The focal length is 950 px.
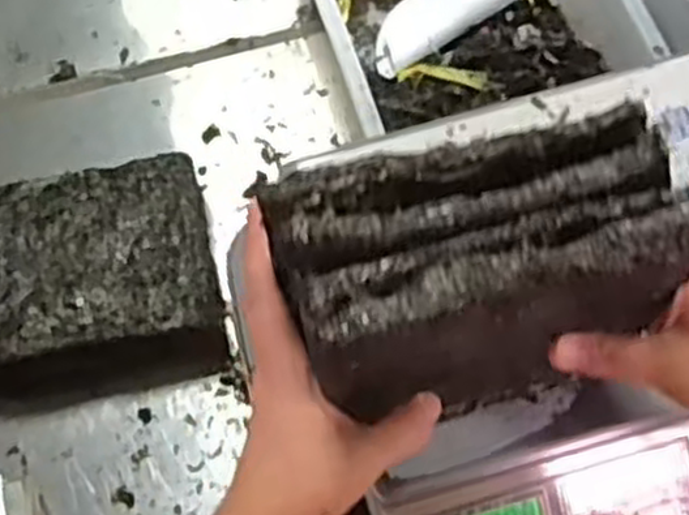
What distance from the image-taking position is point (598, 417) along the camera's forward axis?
559 millimetres

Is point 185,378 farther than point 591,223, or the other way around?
point 185,378

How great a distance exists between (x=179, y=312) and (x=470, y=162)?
445 millimetres

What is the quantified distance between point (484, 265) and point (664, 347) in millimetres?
128

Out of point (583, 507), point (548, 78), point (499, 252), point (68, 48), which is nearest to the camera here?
point (499, 252)

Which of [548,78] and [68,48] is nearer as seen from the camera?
[548,78]

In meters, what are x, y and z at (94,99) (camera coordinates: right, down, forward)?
(-0.256, -0.162, 0.977)

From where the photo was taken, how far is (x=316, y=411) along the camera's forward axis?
44.3 centimetres

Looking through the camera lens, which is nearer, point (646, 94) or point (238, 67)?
point (646, 94)

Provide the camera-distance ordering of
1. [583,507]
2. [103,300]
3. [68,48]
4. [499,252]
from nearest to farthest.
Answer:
[499,252] < [583,507] < [103,300] < [68,48]

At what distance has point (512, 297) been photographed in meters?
0.38

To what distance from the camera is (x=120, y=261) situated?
2.664ft

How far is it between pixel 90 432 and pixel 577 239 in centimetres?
56.2

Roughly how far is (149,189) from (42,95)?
0.22m

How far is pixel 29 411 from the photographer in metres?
0.83

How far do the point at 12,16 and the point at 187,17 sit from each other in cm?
19.1

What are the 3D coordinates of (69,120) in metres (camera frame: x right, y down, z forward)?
(-0.279, -0.139, 0.966)

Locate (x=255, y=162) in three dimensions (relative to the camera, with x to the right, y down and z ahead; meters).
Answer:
(-0.088, -0.093, 0.932)

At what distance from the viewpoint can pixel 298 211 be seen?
0.39 m

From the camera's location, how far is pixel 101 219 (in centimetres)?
83.3

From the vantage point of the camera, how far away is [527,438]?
553 mm

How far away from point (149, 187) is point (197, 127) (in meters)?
0.12

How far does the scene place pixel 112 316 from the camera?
787 millimetres
